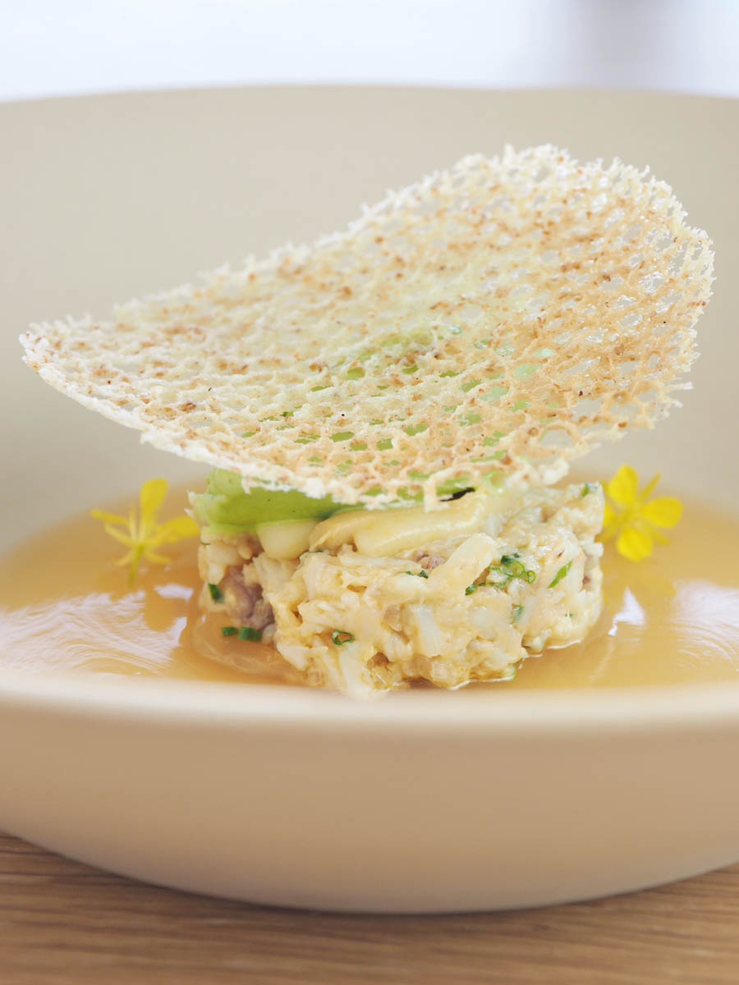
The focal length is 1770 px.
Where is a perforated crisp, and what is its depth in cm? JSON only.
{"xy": [415, 334], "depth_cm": 33.4}
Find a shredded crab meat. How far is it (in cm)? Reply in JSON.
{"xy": [427, 596], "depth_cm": 27.7}
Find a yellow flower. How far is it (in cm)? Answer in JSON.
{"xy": [146, 528], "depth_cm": 34.0}
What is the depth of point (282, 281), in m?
0.365
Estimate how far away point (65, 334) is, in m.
0.339
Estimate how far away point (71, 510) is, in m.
0.371
